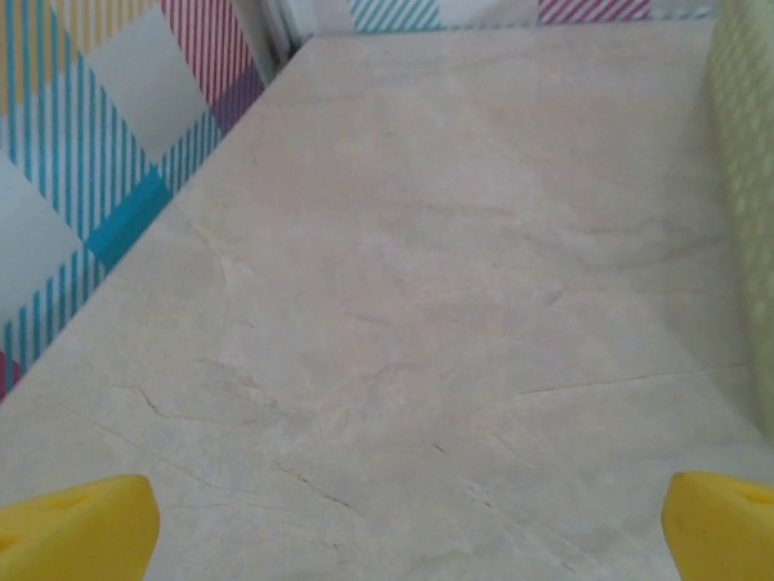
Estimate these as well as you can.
- sideways and up-down end effector shift to the yellow basket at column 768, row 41: right 5.5 in, up 3.2 in
- the yellow basket depth estimate: 7.6 in
